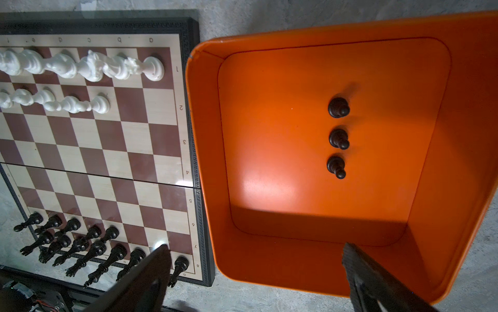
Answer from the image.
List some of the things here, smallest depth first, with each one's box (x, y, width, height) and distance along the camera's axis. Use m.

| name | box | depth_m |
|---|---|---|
| black chess piece | [328, 97, 22, 21] | 0.140 |
| black chess piece | [329, 128, 21, 22] | 0.148 |
| orange plastic bin | [186, 12, 312, 291] | 0.153 |
| black chess piece | [327, 156, 19, 23] | 0.157 |
| white chess piece | [43, 96, 67, 18] | 0.168 |
| chess board | [0, 23, 212, 262] | 0.194 |
| black chess piece | [168, 256, 21, 32] | 0.223 |
| black chess piece | [54, 218, 27, 20] | 0.233 |
| black chess piece | [83, 244, 44, 44] | 0.235 |
| black chess piece | [34, 215, 28, 20] | 0.238 |
| black chess piece | [66, 226, 53, 51] | 0.239 |
| black chess piece | [52, 225, 49, 41] | 0.242 |
| black chess piece | [39, 235, 32, 29] | 0.250 |

